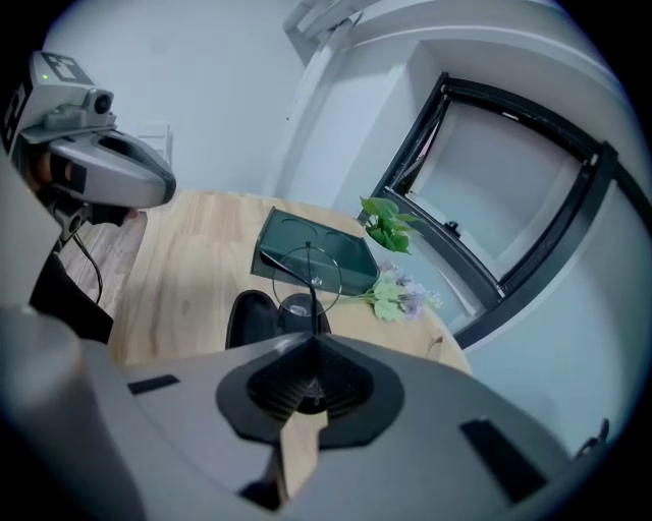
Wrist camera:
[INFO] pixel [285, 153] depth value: 107.4 centimetres.
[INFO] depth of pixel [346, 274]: 28.8 centimetres.
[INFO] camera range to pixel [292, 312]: 22.7 centimetres.
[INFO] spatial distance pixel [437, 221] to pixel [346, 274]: 82.4 centimetres.
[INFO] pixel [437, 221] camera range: 76.0 centimetres.
